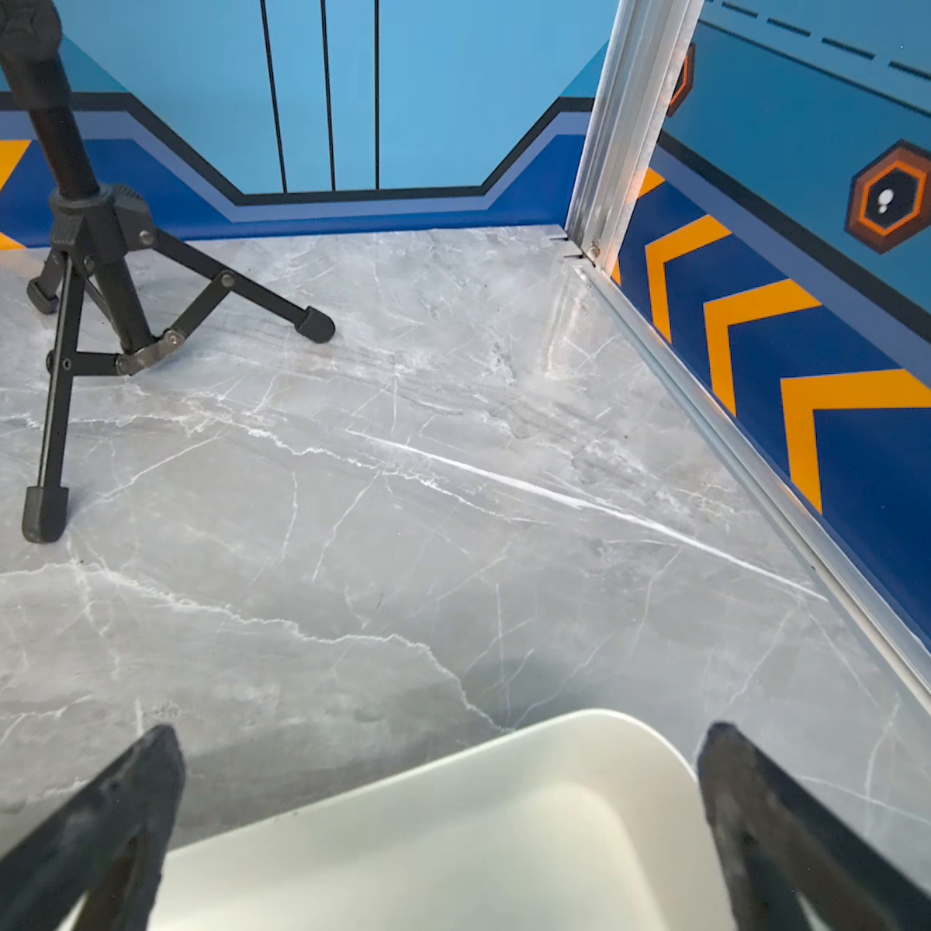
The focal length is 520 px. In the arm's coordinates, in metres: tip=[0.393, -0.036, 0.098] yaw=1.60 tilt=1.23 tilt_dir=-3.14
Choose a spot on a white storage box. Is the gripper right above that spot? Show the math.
White storage box: pixel (437, 831)
Where the gripper would land: (422, 848)
Error right in the image ~ 0.004 m
Error up in the image ~ 0.004 m
Image right, in the arm's axes = (cos(yaw), sin(yaw)) = (cos(1.60), sin(1.60)) = (-0.029, 1.000)
Image up, in the arm's axes = (-sin(yaw), cos(yaw)) = (-1.000, -0.029)
Move = error right * image right + error up * image up = 0.004 * (-0.029, 1.000) + 0.004 * (-1.000, -0.029) = (-0.004, 0.004) m
Target = tip + move = (0.393, -0.036) + (-0.004, 0.004) = (0.389, -0.032) m
Distance to move = sqrt((-0.004)**2 + 0.004**2) = 0.006 m
Lined up (within 0.02 m)? 0.006 < 0.02, so yes
